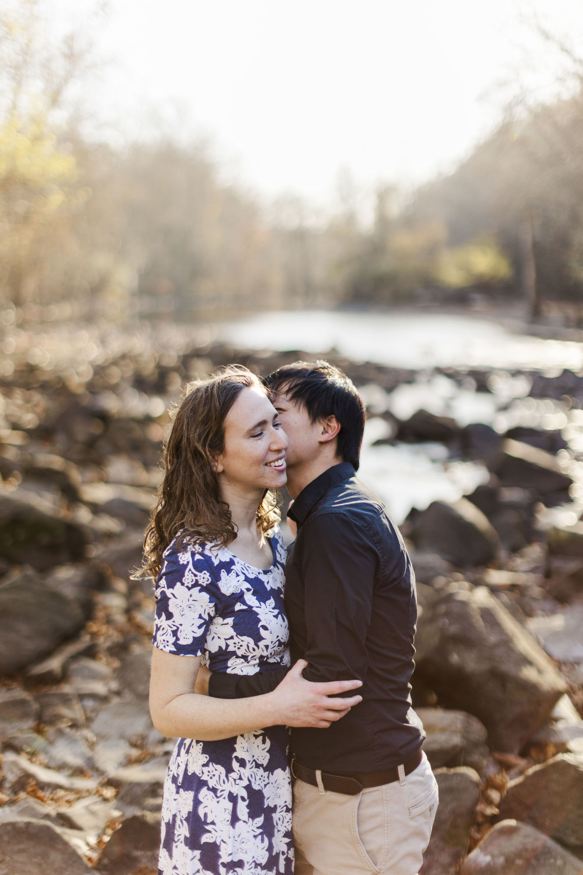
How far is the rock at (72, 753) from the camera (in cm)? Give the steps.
Endpoints: (46, 753), (92, 753)
Actual span: about 28.3 cm
Apparent span = 92 - 46 = 46 px
Focal length: about 690 px
Distance from the camera = focal length * actual span / apparent span = 690 * 28.3 / 46 = 424.5 cm
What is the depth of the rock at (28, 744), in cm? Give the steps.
Endpoints: (3, 739), (48, 744)
Actual span: about 27.5 cm
Apparent span = sqrt((48 - 3)^2 + (744 - 739)^2) = 45 px
Distance from the camera = focal length * actual span / apparent span = 690 * 27.5 / 45 = 421.7 cm
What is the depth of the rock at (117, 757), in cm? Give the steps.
Endpoints: (95, 766), (127, 741)
Actual span: about 24.7 cm
Apparent span = sqrt((127 - 95)^2 + (766 - 741)^2) = 41 px
Distance from the camera = focal length * actual span / apparent span = 690 * 24.7 / 41 = 415.7 cm
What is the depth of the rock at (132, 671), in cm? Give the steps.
Endpoints: (137, 643), (132, 694)
Actual span: about 37.3 cm
Apparent span = sqrt((137 - 132)^2 + (694 - 643)^2) = 51 px
Distance from the camera = focal length * actual span / apparent span = 690 * 37.3 / 51 = 504.6 cm
